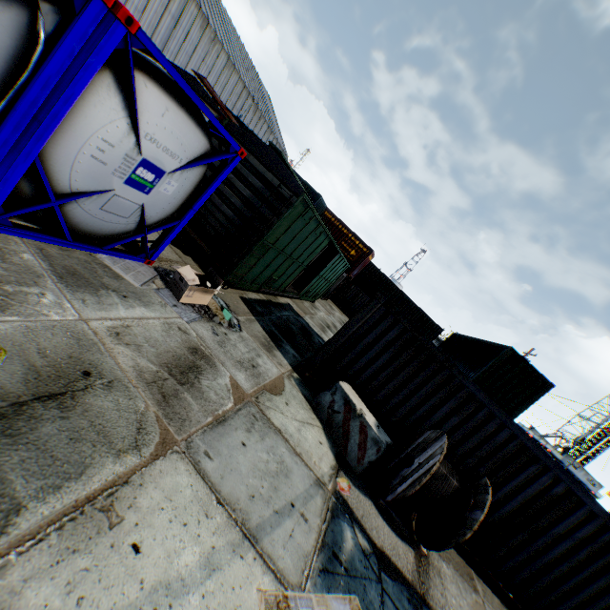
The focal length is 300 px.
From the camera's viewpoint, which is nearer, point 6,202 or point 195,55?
point 6,202

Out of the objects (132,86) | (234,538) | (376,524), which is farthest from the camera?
(376,524)

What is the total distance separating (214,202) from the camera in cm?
858

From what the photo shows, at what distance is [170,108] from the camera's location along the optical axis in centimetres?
440

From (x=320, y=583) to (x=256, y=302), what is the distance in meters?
7.84

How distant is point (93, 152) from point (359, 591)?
6579mm

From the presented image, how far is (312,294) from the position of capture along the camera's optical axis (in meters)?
18.3

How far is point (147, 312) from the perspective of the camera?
16.4 feet

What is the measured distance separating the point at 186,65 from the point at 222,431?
129 ft

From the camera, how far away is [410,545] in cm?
562

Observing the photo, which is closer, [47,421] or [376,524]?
[47,421]

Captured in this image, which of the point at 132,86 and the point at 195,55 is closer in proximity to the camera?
the point at 132,86

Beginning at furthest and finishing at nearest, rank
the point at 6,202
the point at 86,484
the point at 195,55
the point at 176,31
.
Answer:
the point at 195,55, the point at 176,31, the point at 6,202, the point at 86,484

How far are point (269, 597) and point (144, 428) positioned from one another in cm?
204

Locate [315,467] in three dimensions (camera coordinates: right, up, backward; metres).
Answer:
(0.19, -2.79, -5.24)

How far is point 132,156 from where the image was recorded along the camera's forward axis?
4371 mm

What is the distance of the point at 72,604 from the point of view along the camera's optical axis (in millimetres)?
1912

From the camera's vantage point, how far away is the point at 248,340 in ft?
23.8

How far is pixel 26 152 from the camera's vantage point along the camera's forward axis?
3.45 m

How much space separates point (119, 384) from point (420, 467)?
17.3 ft

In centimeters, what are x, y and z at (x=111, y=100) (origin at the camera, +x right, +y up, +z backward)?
(-240, 255, -380)

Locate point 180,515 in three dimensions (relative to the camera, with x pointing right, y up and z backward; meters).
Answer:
(-1.16, -1.97, -2.85)

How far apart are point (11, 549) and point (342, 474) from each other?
194 inches
